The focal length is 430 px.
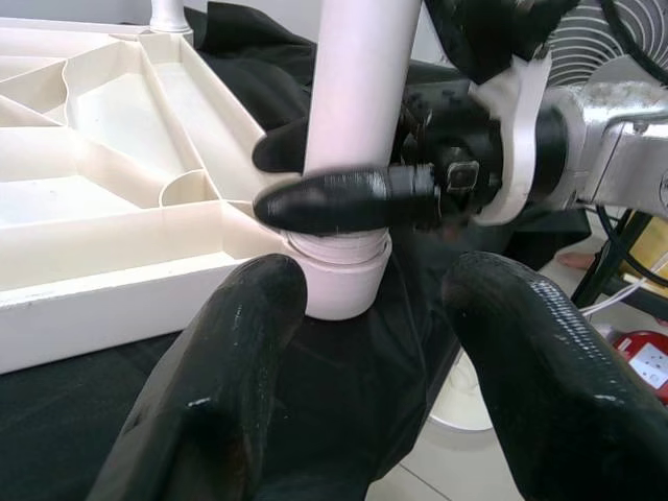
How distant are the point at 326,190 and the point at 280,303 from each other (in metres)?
0.09

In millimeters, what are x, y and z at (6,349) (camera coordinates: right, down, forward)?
(-119, 35, 151)

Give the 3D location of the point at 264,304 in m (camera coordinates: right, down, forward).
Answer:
(-0.013, 0.010, 0.077)

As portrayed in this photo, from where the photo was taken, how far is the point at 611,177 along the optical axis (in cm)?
18.9

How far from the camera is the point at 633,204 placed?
0.635 ft

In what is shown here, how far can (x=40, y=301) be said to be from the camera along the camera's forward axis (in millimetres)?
146

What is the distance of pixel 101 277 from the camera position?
18.1 centimetres

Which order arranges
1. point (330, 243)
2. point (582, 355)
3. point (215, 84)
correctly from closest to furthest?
point (582, 355), point (330, 243), point (215, 84)

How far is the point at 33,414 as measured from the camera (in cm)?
14.9

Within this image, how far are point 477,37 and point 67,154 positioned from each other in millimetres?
232

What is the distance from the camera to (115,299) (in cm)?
15.9

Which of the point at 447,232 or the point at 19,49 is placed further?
the point at 19,49

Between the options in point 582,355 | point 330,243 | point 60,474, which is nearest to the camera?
point 582,355

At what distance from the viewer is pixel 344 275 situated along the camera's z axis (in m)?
0.19

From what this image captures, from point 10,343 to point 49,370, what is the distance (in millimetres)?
18

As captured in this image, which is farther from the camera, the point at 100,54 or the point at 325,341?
the point at 100,54

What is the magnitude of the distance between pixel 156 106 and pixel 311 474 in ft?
1.01

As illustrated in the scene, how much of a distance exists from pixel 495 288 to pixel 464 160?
9.9 centimetres

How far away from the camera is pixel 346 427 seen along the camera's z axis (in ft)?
0.55

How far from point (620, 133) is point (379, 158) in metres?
0.10

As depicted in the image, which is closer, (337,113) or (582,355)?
(582,355)

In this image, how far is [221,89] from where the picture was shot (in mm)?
327

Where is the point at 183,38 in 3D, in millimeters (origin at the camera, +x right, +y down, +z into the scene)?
(-162, -222, 439)
